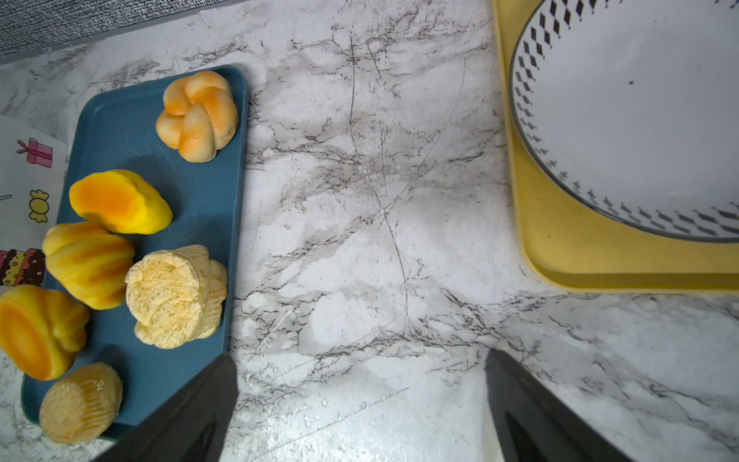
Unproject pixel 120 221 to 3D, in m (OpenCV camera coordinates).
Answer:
(-0.243, -0.003, 0.262)

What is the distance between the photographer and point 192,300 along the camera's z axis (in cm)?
21.8

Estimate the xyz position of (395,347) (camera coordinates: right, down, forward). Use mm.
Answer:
(30, 97, 219)

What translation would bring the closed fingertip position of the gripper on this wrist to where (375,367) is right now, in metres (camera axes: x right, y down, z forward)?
(0.012, 0.063, 0.125)

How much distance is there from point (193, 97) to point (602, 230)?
1.307 feet

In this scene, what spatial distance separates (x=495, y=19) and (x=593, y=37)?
7.9 cm

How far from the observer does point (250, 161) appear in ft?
0.94

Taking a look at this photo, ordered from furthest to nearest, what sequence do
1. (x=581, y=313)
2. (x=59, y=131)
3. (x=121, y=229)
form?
(x=59, y=131) → (x=121, y=229) → (x=581, y=313)

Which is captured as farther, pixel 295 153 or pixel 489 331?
pixel 295 153

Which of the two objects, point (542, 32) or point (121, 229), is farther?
point (121, 229)

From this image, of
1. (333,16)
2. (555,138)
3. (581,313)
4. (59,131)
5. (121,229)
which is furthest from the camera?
(59,131)

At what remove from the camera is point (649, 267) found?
18.4 centimetres

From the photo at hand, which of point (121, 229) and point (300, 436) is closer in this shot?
point (300, 436)

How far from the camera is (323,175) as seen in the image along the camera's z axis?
0.26m

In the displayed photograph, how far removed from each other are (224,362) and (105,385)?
0.28 m

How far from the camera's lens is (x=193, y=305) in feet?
0.71

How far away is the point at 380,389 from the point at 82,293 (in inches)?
11.21

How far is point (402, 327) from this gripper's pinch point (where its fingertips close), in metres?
0.13

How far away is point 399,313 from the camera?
0.731 ft

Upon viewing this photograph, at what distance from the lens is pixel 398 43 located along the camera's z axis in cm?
26.7

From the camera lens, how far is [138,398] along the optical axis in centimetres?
26.6

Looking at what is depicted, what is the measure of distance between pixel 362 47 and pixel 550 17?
16.7 cm

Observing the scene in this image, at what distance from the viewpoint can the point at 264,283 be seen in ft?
0.85

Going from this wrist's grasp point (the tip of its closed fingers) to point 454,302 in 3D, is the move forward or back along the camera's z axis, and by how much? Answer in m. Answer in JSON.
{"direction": "forward", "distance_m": 0.118}

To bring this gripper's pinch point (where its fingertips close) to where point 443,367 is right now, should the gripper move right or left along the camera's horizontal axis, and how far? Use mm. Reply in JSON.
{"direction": "right", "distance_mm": 67}

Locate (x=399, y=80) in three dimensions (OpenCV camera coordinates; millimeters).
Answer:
(40, -134, 259)

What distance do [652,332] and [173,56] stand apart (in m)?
0.57
